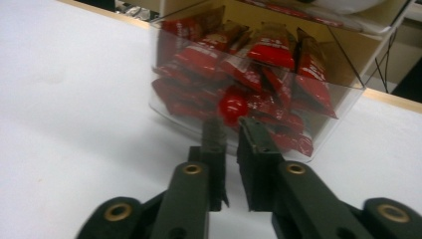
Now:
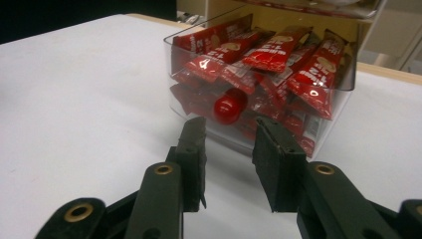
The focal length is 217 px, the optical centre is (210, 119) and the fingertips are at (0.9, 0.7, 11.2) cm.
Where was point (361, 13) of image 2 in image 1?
[370, 27]
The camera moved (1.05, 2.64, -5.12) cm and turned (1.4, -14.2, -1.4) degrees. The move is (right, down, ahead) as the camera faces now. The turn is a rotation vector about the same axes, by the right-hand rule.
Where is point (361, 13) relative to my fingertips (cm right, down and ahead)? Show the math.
Same point in image 1: (370, 27)
Lens distortion: small
Without the rotation = (370, 27) rotated by (-1.4, 14.2, 1.4) degrees = (474, 15)
Shift in x = 474 − 361 = 113 px
Pixels from centre = 474 − 210 = 264 px
Depth = (focal length × move right − pixels from centre × move ahead) / shift = (217 × 1.05 − 264 × (-5.12)) / 113 = (227.85 − (-1351.68)) / 113 = 1579.53 / 113 = 14.0 cm
Right of the camera ≈ 9.9 cm
Down from the camera ≈ -6.9 cm
Offset = (right, down, depth) − fingertips = (9.9, -6.9, 14.0) − (0.9, 0.7, 11.2) = (9.0, -7.6, 2.8) cm
Between the fingers? no
